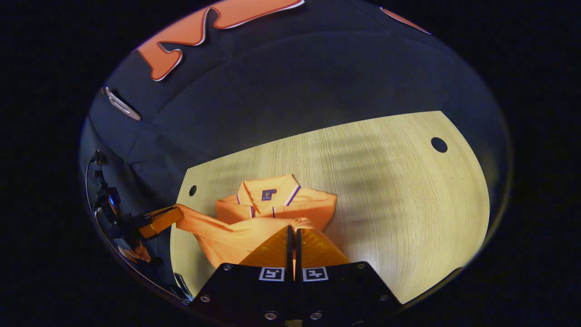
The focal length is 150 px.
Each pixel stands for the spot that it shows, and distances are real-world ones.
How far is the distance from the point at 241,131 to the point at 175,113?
22.0cm

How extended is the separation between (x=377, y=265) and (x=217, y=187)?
0.482 metres

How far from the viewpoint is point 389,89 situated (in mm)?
239

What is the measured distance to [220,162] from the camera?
1.633 feet

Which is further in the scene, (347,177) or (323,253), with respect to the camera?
(347,177)

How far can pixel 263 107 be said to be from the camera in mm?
316

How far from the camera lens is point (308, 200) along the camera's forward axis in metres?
0.283

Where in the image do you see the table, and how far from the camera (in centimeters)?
(386, 181), 25.1 centimeters

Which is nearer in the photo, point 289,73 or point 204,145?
point 289,73

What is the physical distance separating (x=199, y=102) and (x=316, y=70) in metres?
0.281

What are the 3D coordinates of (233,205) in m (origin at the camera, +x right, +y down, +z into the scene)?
(-0.146, 0.109, 0.341)

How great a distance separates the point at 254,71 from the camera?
21.8 centimetres

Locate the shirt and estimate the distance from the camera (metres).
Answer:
(272,204), 0.303 metres

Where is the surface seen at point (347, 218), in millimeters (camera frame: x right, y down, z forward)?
(105, 107, 242)

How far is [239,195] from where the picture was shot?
352 millimetres

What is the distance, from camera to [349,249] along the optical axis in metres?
0.205

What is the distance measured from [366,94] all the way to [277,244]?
365 millimetres

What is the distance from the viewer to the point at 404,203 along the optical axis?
0.210m

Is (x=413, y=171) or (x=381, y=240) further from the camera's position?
(x=413, y=171)
